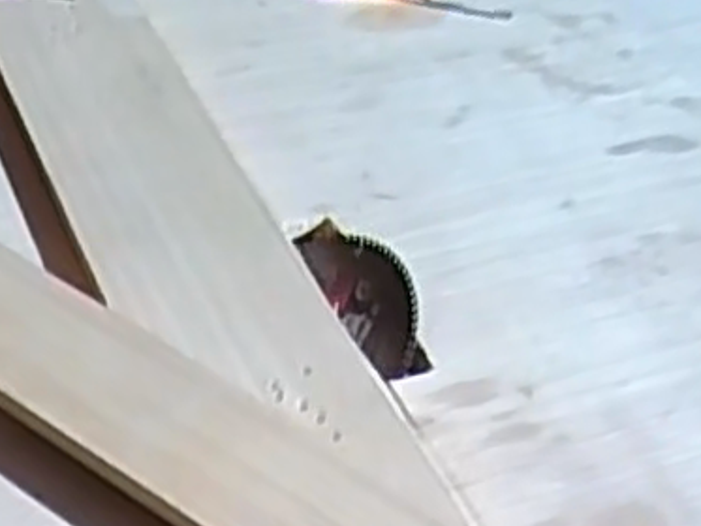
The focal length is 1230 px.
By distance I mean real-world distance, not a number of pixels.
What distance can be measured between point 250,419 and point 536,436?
194 millimetres

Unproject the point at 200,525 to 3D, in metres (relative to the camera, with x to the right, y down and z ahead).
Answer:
(-0.085, 0.148, 0.692)

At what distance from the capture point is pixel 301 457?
29.77 inches

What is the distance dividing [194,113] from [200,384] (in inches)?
12.44

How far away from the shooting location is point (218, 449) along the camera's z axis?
74.5cm

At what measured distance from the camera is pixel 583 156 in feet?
3.60

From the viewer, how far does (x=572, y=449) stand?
2.687 feet

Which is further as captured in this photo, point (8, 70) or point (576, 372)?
point (8, 70)

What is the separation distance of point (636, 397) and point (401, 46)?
0.47 m

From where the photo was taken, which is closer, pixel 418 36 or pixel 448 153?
pixel 448 153

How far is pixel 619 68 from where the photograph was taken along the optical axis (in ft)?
4.00

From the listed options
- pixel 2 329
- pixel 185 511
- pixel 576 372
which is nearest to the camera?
pixel 185 511

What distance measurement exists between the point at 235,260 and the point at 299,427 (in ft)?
0.56

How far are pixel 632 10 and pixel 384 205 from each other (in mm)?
436

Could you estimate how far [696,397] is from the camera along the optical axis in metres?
0.89

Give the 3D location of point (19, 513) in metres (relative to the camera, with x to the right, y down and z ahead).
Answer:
(-0.196, 0.149, 0.723)

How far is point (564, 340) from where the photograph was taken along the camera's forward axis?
35.85 inches

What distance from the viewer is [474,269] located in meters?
0.96

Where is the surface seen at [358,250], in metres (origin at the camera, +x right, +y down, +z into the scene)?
(0.006, -0.009, 0.947)

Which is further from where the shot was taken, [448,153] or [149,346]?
[448,153]

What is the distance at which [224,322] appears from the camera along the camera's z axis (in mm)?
857

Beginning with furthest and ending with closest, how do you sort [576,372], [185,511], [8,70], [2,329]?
[8,70] → [576,372] → [2,329] → [185,511]

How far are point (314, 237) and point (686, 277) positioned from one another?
0.30 metres
